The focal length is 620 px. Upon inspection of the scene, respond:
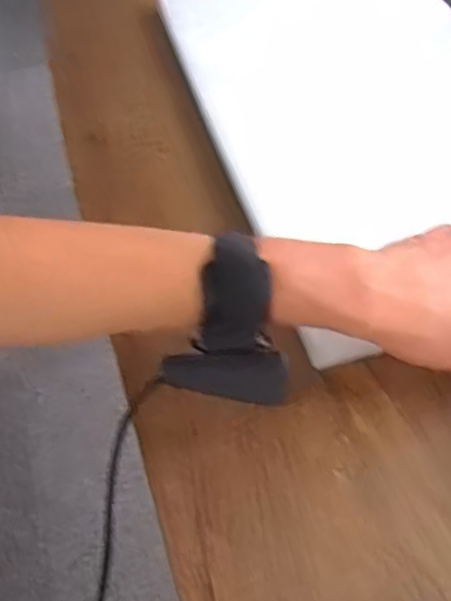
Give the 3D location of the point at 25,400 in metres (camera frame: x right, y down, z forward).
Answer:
(-0.386, 0.193, 1.194)

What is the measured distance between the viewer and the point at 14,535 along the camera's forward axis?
1.057 metres

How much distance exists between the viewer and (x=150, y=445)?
0.381 meters

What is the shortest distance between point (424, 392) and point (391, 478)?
64 mm

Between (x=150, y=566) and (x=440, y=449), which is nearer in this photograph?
(x=440, y=449)

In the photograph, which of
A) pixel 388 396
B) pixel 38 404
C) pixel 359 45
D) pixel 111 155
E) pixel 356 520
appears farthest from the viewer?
pixel 38 404

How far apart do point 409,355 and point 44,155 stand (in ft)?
4.728

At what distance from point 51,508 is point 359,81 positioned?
853 millimetres

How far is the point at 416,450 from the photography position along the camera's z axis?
384 mm

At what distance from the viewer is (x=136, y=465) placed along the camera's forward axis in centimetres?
111.1

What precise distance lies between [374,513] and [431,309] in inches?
4.97

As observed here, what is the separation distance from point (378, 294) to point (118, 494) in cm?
87.1

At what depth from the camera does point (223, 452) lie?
37.7 centimetres

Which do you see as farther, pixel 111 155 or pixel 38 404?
pixel 38 404

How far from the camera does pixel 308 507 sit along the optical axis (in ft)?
1.188

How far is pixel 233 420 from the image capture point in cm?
38.7

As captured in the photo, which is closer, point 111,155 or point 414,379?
point 414,379

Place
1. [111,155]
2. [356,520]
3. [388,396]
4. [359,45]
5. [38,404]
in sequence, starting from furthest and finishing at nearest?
[38,404], [359,45], [111,155], [388,396], [356,520]

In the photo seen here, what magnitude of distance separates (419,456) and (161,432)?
0.530 feet

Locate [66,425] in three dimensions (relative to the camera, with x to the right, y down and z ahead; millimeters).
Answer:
(-295, 233, 1150)

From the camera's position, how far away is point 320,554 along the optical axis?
347 mm

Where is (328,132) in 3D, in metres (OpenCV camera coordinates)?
(0.107, -0.174, 0.637)

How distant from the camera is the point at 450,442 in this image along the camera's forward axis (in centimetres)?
38.7
